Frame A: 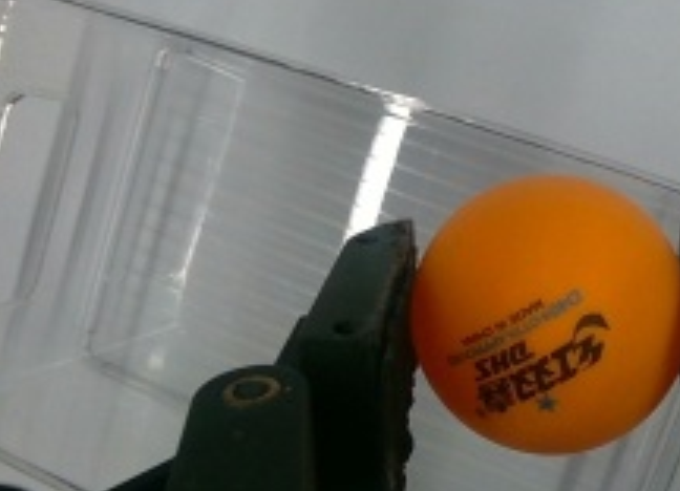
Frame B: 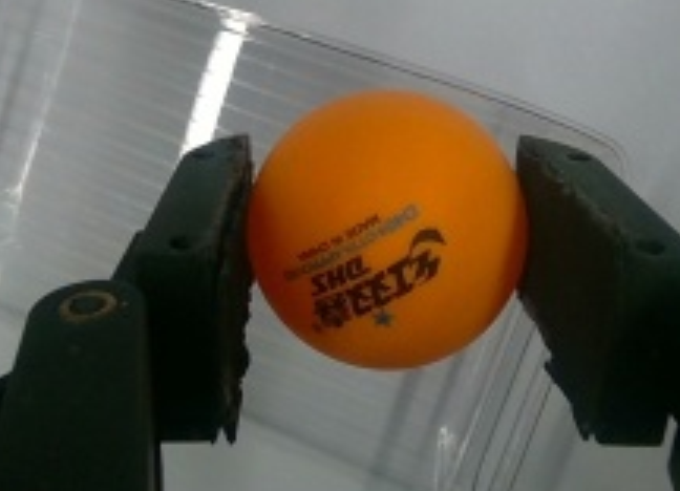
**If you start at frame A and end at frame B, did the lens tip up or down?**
down

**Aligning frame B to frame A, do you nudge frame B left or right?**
right

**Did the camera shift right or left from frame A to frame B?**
right

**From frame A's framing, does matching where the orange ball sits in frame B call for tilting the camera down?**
yes

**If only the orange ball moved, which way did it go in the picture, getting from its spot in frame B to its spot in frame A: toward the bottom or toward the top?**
toward the bottom

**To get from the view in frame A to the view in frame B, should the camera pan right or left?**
right

